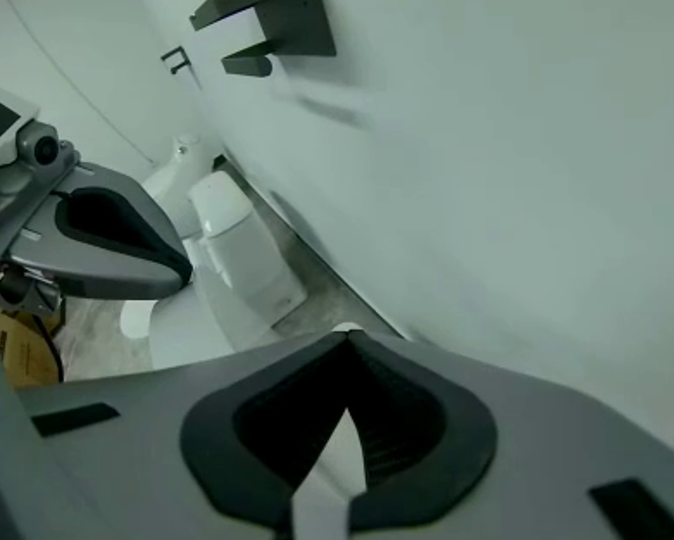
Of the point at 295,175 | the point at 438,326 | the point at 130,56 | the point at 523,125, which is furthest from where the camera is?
the point at 130,56

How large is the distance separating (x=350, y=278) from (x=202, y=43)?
0.943m

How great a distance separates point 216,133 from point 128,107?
818mm

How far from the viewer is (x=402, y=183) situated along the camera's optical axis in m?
0.294

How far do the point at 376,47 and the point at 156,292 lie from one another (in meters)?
0.247

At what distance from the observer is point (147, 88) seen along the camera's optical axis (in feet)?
4.736

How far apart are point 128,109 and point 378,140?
230.2cm

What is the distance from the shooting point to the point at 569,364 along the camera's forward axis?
0.265 m

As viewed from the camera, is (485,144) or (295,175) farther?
(295,175)

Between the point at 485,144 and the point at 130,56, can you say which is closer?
the point at 485,144

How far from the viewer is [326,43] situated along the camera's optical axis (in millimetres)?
204

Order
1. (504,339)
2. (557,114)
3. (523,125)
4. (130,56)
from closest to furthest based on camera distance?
1. (557,114)
2. (523,125)
3. (504,339)
4. (130,56)

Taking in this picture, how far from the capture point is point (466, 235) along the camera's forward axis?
0.876 ft

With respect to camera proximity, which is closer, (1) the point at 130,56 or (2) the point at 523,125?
(2) the point at 523,125

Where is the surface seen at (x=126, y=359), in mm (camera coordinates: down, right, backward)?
(592, -1245, -1358)

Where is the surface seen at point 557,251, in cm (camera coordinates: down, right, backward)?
(-0.7, 18.4, -17.9)

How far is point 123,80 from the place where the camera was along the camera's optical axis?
130.4 centimetres

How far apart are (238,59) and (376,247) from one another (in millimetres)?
407

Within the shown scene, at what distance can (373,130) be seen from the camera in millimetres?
262

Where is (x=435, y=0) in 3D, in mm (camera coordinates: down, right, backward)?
(-167, 63, -103)

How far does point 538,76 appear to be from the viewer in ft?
0.320

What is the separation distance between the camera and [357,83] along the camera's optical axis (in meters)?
0.223

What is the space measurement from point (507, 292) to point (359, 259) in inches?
18.38
